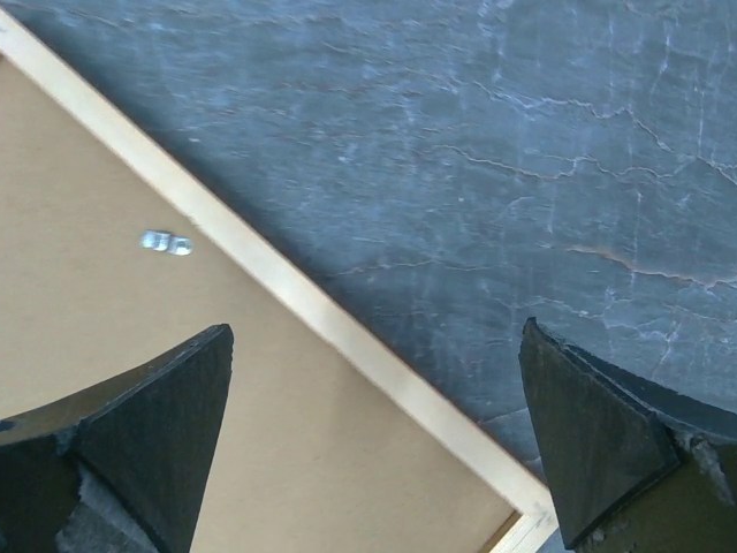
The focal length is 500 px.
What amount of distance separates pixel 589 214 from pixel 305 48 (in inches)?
5.99

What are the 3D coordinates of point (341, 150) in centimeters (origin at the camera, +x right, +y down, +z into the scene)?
(-1.2, -5.8, 23.1)

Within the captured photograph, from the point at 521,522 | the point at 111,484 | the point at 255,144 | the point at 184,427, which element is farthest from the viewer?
the point at 255,144

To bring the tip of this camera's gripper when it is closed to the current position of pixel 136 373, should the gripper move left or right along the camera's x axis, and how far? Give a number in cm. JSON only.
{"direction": "left", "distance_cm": 4.9}

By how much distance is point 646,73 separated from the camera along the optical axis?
0.226 metres

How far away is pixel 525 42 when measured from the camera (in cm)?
22.8

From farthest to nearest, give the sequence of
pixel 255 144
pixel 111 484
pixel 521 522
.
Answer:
pixel 255 144, pixel 521 522, pixel 111 484

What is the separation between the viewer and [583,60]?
8.94 inches

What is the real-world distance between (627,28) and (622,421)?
0.700 ft

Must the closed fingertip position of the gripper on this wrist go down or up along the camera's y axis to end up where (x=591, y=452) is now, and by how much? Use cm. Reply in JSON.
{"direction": "down", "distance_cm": 1.7}

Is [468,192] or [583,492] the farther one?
[468,192]

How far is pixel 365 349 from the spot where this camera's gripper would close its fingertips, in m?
0.064

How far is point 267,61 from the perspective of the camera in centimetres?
23.3

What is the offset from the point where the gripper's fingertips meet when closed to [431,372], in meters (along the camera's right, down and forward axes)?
(0.027, 0.027, 0.079)

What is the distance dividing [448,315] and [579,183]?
0.086m

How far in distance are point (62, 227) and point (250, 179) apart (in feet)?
0.289

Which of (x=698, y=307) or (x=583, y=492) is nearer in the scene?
(x=583, y=492)

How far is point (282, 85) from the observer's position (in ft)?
0.763

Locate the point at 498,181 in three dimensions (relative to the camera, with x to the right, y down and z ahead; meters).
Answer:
(0.060, -0.044, 0.228)

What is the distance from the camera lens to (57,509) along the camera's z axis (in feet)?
0.225

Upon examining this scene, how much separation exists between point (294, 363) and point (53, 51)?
7.33 inches

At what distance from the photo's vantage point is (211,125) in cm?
23.4

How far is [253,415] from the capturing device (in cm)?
22.4

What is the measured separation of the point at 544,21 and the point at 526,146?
2.33 inches

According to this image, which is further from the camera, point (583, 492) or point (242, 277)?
point (242, 277)

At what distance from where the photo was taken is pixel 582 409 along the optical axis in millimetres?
101

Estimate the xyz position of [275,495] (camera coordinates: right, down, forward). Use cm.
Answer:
(-4.1, 9.8, 22.2)
